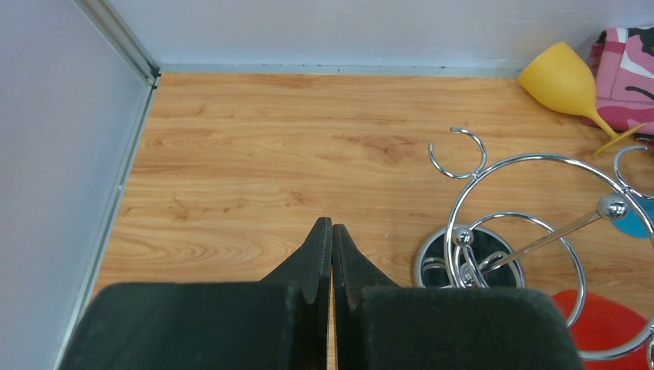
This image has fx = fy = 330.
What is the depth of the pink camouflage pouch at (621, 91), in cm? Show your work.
Physical span: about 15.3 cm
Edge pixels: (621, 28), (621, 130)
Span in the image = 130 - 28 = 102 px
Distance = focal length * physical span / span in the image = 330 * 15.3 / 102 = 49.5 cm
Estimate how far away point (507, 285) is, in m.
0.434
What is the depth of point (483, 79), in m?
0.582
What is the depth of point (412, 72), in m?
0.603
